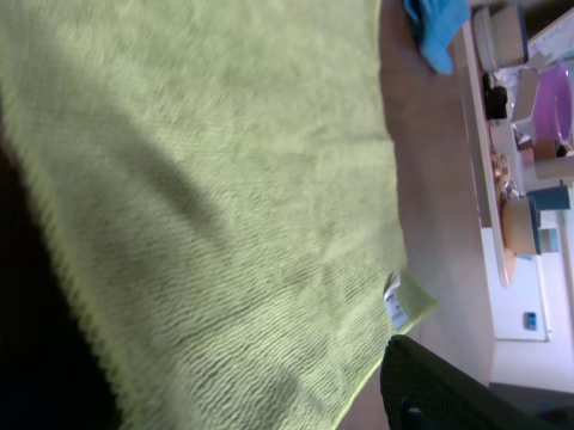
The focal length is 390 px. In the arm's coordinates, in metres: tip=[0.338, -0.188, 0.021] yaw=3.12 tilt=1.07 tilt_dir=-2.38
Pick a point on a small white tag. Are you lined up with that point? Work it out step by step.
Small white tag: pixel (398, 317)
Spot straight below the gripper: (158, 344)
Error right in the picture ~ 0.225 m
Error up in the picture ~ 0.002 m
Picture right, in the arm's axes = (cos(yaw), sin(yaw)) = (cos(3.12), sin(3.12)) = (-1.000, 0.022)
Picture up, in the arm's axes = (-sin(yaw), cos(yaw)) = (-0.022, -1.000)
Move = error right * picture right + error up * picture up = 0.225 * (-1.000, 0.022) + 0.002 * (-0.022, -1.000) = (-0.225, 0.003) m
New position = tip + move = (0.338, -0.188) + (-0.225, 0.003) = (0.113, -0.185) m
Distance to move = sqrt((-0.225)**2 + 0.003**2) = 0.225 m
Lined up (within 0.02 m)? 0.225 >= 0.02, so no
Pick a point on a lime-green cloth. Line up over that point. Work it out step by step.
Lime-green cloth: pixel (199, 147)
Spot straight below the gripper: (158, 344)
Error right in the picture ~ 0.015 m
Error up in the picture ~ 0.065 m
Picture right, in the arm's axes = (cos(yaw), sin(yaw)) = (cos(3.12), sin(3.12)) = (-1.000, 0.022)
Picture up, in the arm's axes = (-sin(yaw), cos(yaw)) = (-0.022, -1.000)
Move = error right * picture right + error up * picture up = 0.015 * (-1.000, 0.022) + 0.065 * (-0.022, -1.000) = (-0.016, -0.065) m
New position = tip + move = (0.338, -0.188) + (-0.016, -0.065) = (0.322, -0.253) m
Distance to move = sqrt((-0.016)**2 + (-0.065)**2) = 0.067 m
Lined up before moving (within 0.02 m)? 0.067 >= 0.02, so no
